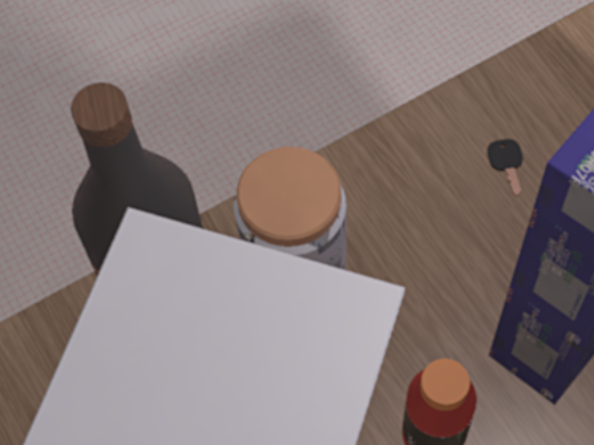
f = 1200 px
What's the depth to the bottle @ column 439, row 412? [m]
0.763 m.

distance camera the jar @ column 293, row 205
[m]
0.784 m.

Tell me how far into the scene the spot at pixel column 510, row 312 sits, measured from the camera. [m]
0.792 m.

